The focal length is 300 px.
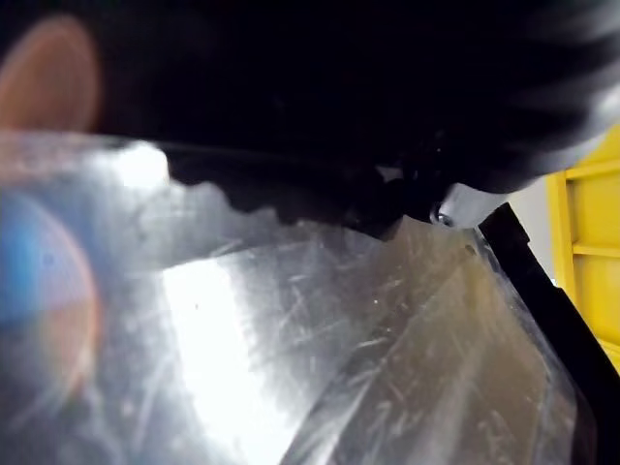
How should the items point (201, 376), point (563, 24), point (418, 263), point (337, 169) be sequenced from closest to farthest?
point (563, 24)
point (201, 376)
point (337, 169)
point (418, 263)

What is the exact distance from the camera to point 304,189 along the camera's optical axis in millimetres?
83

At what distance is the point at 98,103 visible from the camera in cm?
5.7

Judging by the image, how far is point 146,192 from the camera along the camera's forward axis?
0.204 feet

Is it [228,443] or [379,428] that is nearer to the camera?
[228,443]

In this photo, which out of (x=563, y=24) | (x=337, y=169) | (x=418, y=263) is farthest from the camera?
(x=418, y=263)

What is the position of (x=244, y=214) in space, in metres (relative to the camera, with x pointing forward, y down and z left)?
(0.073, -0.009, 0.017)

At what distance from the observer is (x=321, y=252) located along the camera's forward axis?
8.5 centimetres

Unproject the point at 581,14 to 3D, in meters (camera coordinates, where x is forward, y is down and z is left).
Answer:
(0.040, -0.032, -0.036)

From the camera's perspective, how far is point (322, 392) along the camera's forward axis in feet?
0.243

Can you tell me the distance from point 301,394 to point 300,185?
0.053m

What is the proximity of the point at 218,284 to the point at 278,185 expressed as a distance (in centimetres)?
3.0

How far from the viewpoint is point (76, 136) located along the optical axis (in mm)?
57

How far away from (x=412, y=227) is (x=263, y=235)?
0.195 ft

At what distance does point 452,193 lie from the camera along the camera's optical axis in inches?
2.88

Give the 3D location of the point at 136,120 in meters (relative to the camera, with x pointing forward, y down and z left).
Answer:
(0.060, -0.026, 0.036)

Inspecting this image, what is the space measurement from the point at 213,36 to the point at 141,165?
0.093 feet

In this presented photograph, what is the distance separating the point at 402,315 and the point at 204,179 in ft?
0.243

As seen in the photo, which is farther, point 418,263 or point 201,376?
point 418,263

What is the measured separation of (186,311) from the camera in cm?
6.1

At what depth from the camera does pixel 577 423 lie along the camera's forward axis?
13.2 centimetres

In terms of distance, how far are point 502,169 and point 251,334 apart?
6.2cm
